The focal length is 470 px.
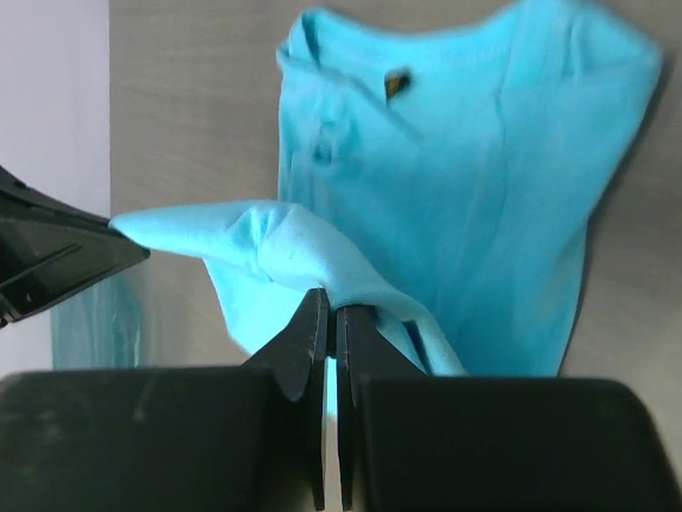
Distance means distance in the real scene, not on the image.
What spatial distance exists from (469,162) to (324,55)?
0.438ft

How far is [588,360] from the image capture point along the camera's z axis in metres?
0.20

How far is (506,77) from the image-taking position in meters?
0.21

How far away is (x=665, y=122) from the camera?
17.1 centimetres

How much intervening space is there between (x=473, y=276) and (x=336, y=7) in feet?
0.64

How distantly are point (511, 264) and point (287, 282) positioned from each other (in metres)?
0.11

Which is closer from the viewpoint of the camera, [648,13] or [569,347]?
[648,13]

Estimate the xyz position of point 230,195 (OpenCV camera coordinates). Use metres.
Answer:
(-0.101, -0.055, 0.426)

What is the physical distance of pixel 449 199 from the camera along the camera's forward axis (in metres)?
0.24

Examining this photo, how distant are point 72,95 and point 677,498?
815 mm

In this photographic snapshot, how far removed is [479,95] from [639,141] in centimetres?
7.5

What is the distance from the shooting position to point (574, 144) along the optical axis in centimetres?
19.0

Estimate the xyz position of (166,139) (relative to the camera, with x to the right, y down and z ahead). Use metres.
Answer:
(-0.199, -0.132, 0.527)

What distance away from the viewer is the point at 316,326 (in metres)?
0.11

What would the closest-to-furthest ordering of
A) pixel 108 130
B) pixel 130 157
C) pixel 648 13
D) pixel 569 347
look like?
1. pixel 648 13
2. pixel 569 347
3. pixel 130 157
4. pixel 108 130

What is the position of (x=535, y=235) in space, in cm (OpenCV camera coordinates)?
(8.6, -0.9, 20.6)

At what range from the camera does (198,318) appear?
20.12 inches

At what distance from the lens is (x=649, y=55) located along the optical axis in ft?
0.56

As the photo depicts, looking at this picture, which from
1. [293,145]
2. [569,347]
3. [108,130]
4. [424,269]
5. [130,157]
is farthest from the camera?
[108,130]

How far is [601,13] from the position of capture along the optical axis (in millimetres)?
181

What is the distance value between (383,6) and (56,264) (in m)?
0.24

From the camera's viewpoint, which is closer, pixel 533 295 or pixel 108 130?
pixel 533 295

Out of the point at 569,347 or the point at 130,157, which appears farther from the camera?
the point at 130,157
